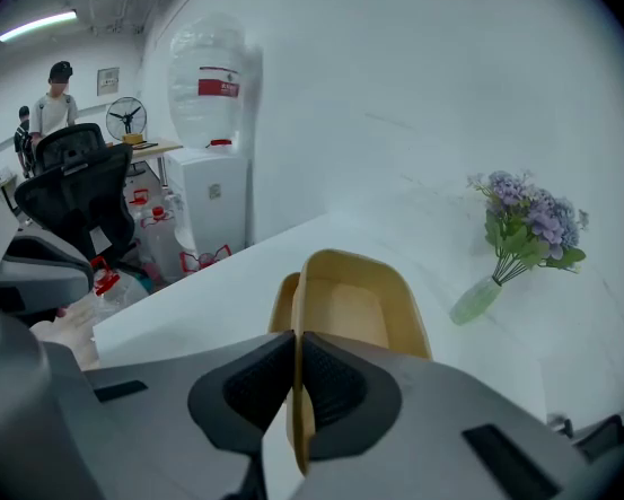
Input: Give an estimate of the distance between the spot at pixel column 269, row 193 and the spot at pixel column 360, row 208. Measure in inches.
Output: 15.7 inches
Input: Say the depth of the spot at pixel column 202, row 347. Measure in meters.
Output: 0.173 meters
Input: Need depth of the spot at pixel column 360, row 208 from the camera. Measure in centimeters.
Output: 48.6 centimeters
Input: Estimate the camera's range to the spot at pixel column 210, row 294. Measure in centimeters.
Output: 23.3 centimeters
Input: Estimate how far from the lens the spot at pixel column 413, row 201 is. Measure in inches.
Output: 15.4 inches
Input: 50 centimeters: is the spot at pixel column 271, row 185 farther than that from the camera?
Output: yep
